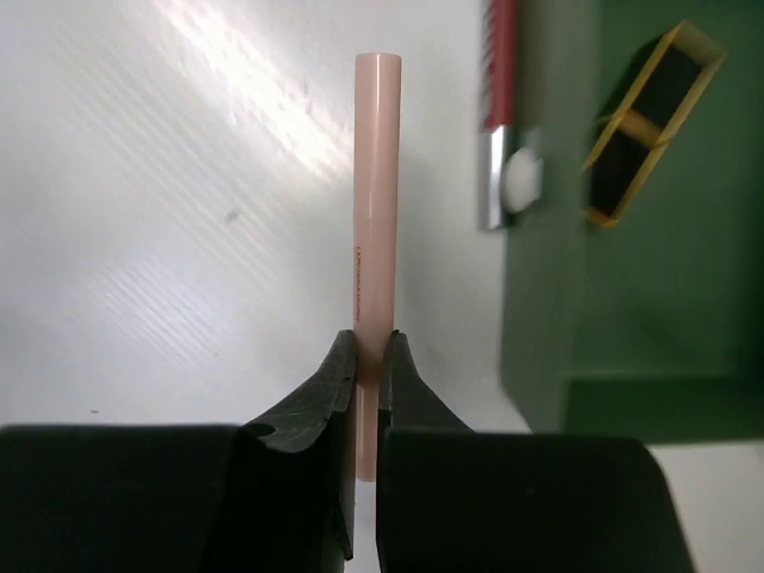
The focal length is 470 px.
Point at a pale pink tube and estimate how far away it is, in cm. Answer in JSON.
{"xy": [377, 71], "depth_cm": 12.0}
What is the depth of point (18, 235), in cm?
18.8
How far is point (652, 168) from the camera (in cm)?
19.9
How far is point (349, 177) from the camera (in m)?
0.198
